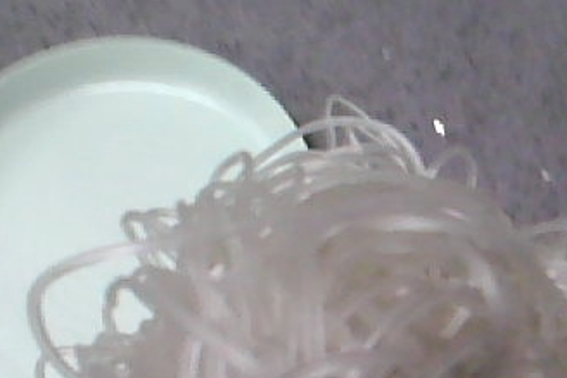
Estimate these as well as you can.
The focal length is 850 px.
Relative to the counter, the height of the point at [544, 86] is 0 mm.
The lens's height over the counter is 346 mm.
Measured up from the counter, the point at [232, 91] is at 15 mm.
